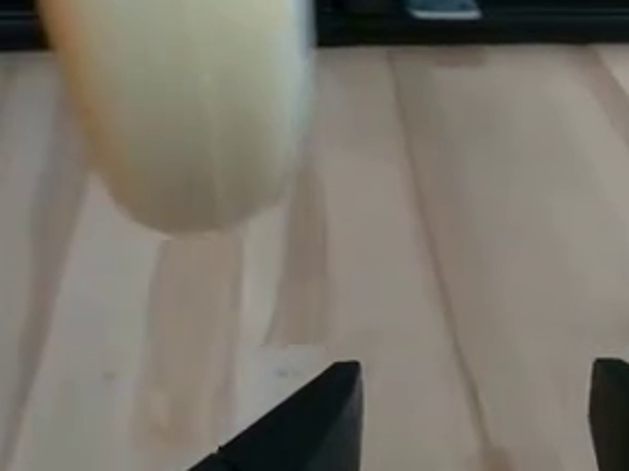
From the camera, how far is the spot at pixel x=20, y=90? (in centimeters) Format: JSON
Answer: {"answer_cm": 50.3}
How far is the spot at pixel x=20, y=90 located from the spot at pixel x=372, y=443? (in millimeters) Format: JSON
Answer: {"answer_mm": 351}
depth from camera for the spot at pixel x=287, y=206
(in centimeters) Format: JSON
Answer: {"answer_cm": 40.6}
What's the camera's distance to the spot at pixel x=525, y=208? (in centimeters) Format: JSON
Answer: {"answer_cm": 39.6}
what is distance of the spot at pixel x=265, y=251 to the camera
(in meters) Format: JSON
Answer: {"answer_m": 0.378}
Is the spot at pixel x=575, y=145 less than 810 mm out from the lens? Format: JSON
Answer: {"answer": true}
